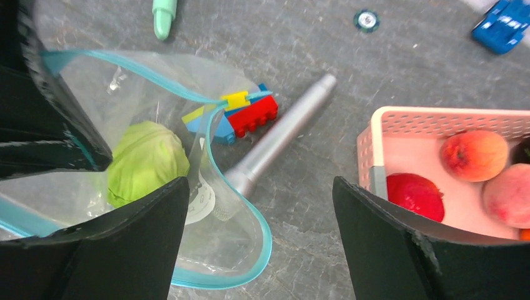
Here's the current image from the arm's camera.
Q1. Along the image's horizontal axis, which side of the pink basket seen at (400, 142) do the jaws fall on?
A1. left

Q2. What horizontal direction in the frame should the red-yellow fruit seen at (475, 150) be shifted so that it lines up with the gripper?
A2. left

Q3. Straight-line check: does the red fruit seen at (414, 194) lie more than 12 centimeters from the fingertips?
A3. yes

